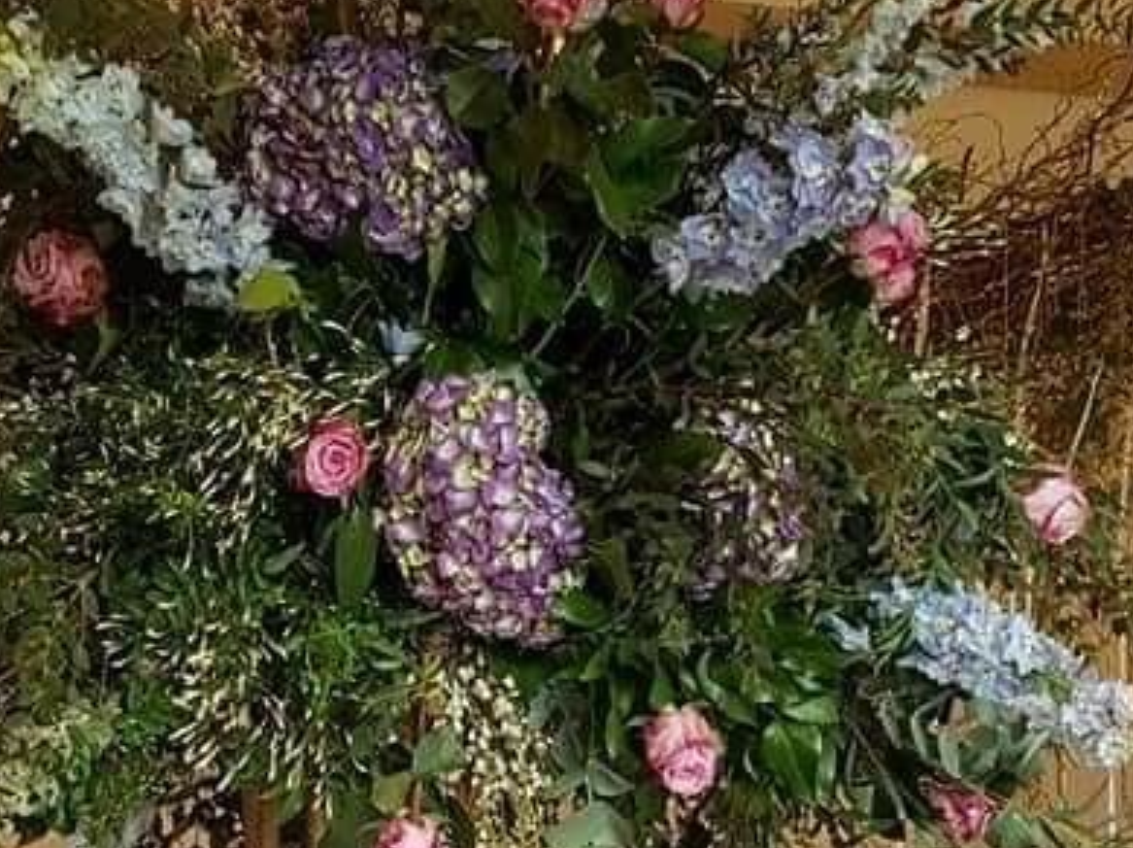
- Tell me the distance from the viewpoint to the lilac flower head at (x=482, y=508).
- I'd say 2.26 meters.
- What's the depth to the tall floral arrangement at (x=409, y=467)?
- The camera is 2.28 meters from the tall floral arrangement at (x=409, y=467).
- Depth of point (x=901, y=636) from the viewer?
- Around 2.37 meters.
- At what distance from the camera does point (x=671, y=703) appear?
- 2.32 meters from the camera.
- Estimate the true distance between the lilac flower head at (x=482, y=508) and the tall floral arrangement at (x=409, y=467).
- About 0.06 meters, straight-line.
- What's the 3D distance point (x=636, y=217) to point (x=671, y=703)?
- About 0.33 meters, straight-line.
